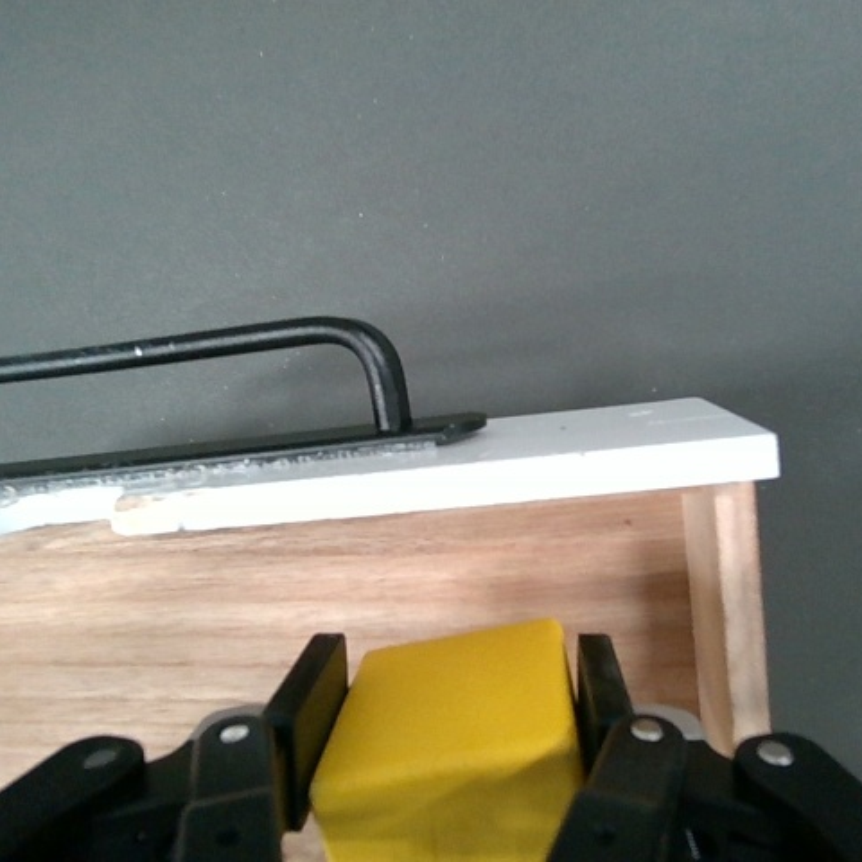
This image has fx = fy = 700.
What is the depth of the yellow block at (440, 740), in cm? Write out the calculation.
Real size ≈ 4.7 cm
Edges: (329, 740), (577, 740)
Size in pixels = 577 − 329 = 248 px
Distance from the camera = focal length × real size / size in pixels = 700 × 4.7 / 248 = 13.3 cm
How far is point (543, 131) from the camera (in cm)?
30.0
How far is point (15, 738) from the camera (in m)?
0.234
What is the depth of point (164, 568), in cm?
21.8
